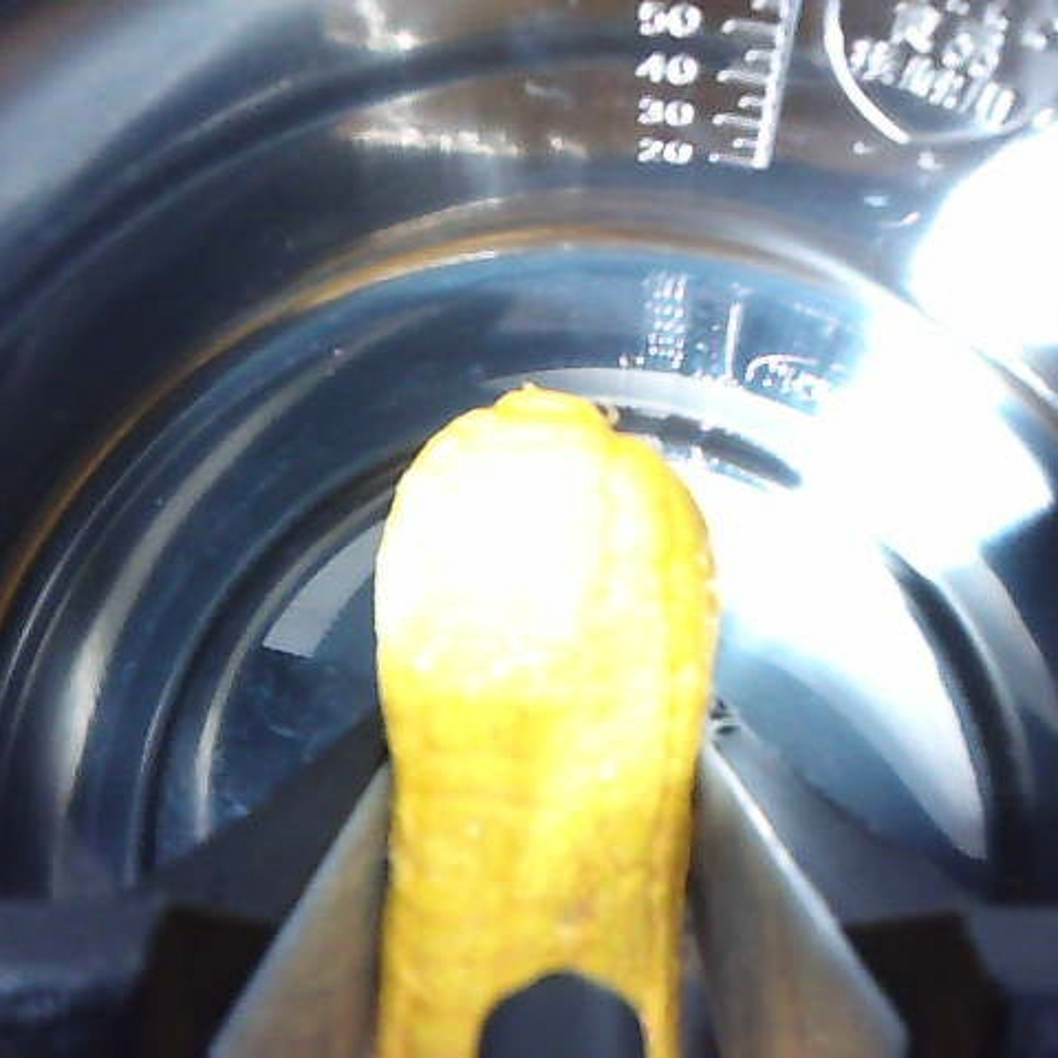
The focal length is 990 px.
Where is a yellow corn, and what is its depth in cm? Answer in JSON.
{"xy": [543, 706], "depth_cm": 9.8}
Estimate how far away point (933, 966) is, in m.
0.070
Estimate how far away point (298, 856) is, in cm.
8.8
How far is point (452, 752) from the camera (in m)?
0.099
